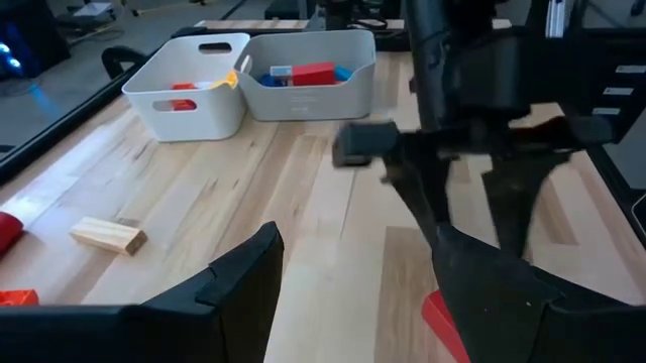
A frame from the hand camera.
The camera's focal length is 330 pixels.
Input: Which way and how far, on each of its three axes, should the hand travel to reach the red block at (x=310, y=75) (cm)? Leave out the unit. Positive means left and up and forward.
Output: [+3.4, +4.3, +38.9]
